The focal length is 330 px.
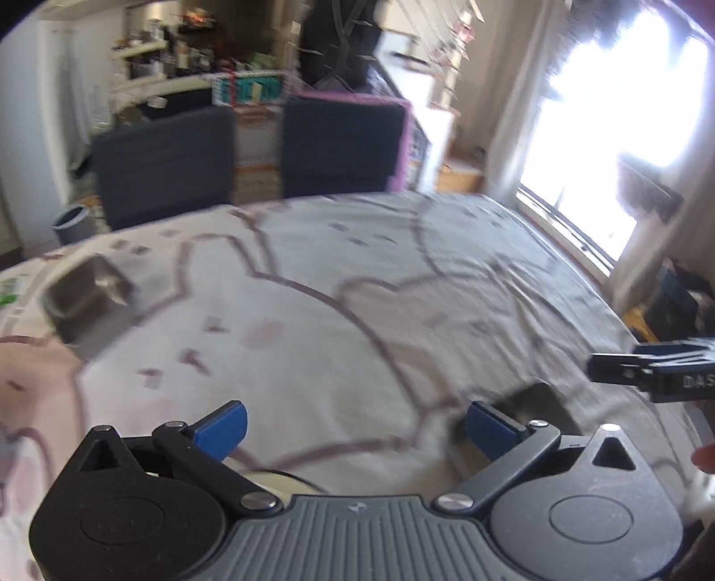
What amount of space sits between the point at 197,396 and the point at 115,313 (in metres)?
0.14

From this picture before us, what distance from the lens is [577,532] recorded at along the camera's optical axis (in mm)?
43

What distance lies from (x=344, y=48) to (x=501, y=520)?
6.594 ft

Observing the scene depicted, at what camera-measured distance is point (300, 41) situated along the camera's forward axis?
1.27 meters

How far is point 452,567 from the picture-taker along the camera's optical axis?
0.04m

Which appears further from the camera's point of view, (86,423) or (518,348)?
(518,348)

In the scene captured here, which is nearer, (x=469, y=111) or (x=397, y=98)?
(x=397, y=98)

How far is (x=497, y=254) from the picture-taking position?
0.52 metres

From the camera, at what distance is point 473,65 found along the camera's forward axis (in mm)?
2050

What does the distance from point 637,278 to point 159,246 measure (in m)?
2.35

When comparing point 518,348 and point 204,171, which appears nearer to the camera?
point 518,348

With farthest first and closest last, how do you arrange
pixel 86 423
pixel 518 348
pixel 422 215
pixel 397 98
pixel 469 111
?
pixel 469 111
pixel 397 98
pixel 422 215
pixel 518 348
pixel 86 423

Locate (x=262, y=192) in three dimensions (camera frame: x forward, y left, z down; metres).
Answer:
(1.918, 0.586, -0.838)

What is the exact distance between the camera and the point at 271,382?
30.6 cm

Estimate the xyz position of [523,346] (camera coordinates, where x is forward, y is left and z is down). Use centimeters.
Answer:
(38.4, -21.1, 2.5)

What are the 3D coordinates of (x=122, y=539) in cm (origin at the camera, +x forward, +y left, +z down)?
(4.0, 4.2, 3.9)

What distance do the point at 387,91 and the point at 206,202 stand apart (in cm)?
153.7

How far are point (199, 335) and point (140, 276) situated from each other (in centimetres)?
14.7

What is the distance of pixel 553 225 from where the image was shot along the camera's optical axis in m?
2.26

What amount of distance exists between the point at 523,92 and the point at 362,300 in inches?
108.10

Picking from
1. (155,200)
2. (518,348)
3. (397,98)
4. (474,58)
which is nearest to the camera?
(518,348)

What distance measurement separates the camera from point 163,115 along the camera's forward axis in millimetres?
1352

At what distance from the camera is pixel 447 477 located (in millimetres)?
265
